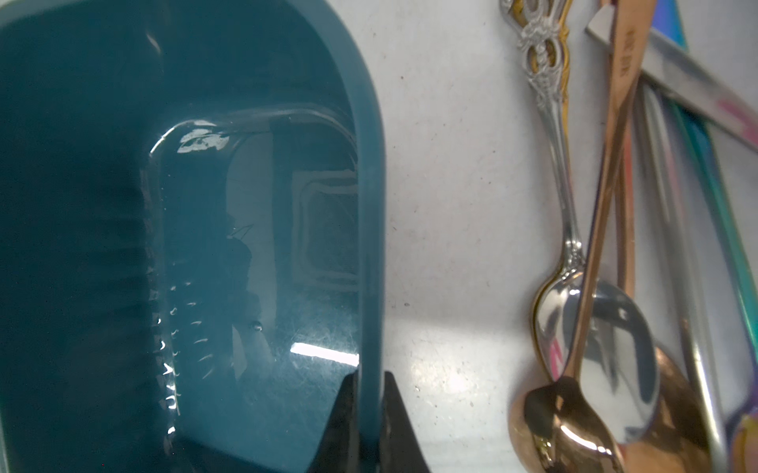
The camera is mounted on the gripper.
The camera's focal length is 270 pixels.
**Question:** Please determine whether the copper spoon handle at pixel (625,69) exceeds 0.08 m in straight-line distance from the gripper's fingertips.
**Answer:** yes

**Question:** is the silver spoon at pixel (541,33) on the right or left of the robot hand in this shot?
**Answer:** right

